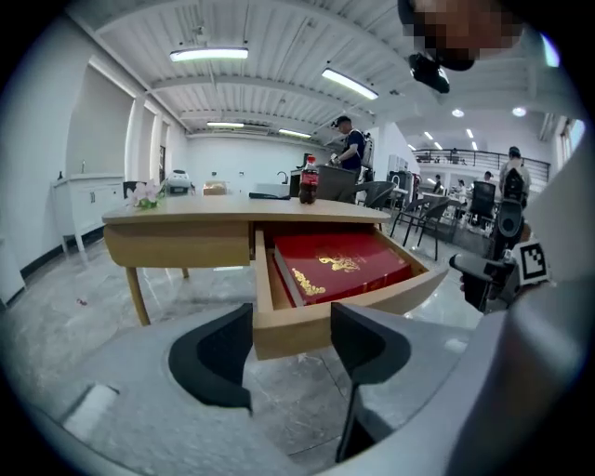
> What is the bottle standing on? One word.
Table
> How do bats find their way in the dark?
Many bats make high-pitched sounds and listen for the echoes.
> Judging by depth only, is the surface at (265, 128) nearer to the viewer than the surface at (186, 298)?
nope
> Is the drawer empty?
No, there is a red item with gold decoration in it.
> Check whether the distance from the camera to the drawer at (324, 316) exceeds 22 cm.
nope
> Could you work out the distance between the surface at (301, 136) and the drawer at (324, 316)? Measure in centimeters.
605 cm
> Looking at this photo, is the surface at (394, 121) farther from the camera than the red box at (339, 266)?
yep
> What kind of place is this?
A large, bright indoor workspace
